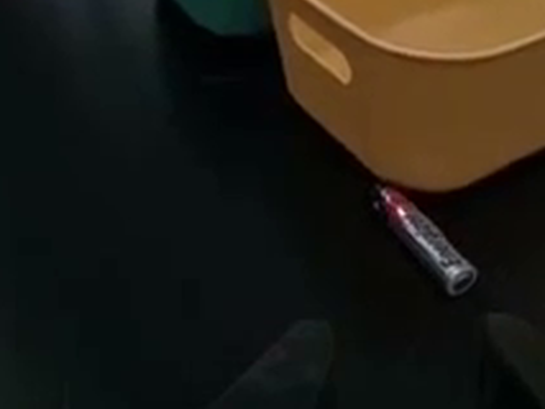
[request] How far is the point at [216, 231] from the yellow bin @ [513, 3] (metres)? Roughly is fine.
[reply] 0.17
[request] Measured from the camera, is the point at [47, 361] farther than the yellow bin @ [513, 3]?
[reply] no
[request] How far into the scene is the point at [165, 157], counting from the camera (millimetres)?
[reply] 285
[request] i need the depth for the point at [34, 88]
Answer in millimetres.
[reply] 318
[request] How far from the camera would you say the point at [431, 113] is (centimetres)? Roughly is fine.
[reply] 23
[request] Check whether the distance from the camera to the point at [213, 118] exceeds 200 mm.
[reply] yes
